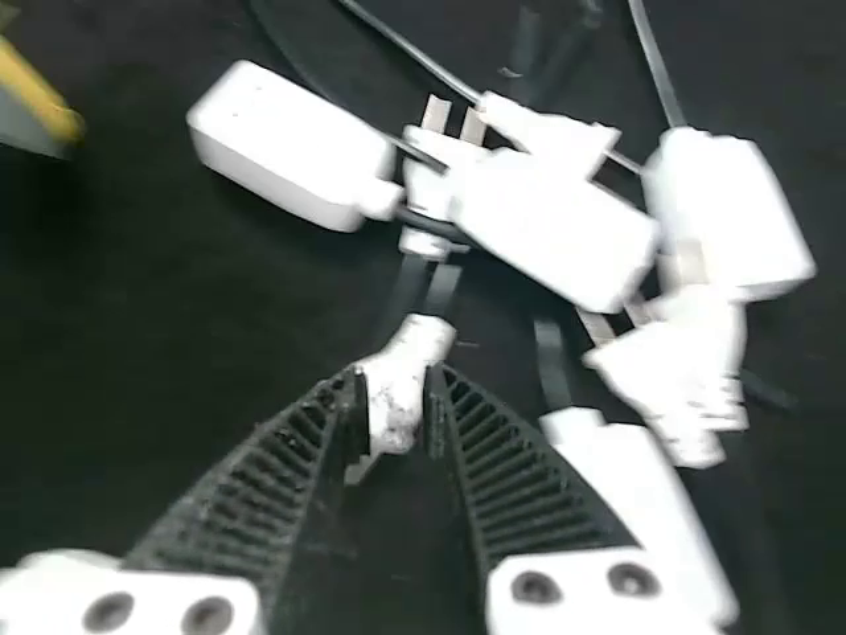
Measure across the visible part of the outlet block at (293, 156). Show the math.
Actual size ≈ 3.4 cm
Endpoints: (269, 201), (324, 99)
Size in the image = √((324 - 269)² + (201 - 99)²) = 116 px
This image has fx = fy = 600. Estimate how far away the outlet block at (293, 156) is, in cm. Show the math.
Depth = focal length · actual size / size in the image = 600 · 3.4 / 116 = 17.6 cm
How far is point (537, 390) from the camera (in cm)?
17.6
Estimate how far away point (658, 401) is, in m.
0.159
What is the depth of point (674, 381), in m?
0.159
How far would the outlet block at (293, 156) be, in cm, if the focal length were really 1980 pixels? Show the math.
Depth = focal length · actual size / size in the image = 1980 · 3.4 / 116 = 58.0 cm
